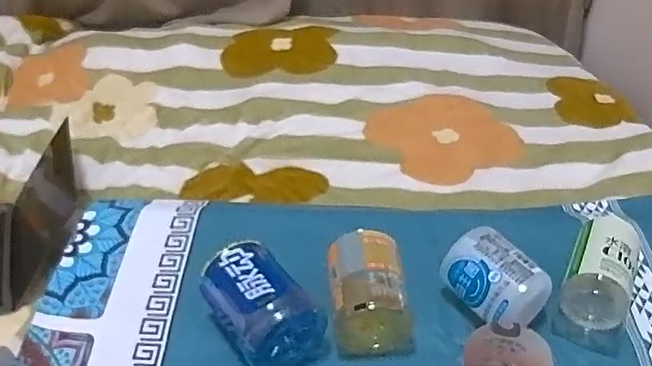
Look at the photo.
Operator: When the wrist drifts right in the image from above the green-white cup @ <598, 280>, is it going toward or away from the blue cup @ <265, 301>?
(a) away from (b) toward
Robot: (a)
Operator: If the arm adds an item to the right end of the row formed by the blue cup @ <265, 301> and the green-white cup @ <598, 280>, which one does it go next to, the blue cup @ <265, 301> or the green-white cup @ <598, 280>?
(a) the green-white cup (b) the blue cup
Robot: (a)
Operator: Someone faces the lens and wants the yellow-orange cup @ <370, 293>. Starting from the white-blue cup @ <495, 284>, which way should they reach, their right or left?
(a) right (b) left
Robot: (a)
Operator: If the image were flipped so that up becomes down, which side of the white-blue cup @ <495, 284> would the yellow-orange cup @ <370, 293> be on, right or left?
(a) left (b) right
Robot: (a)
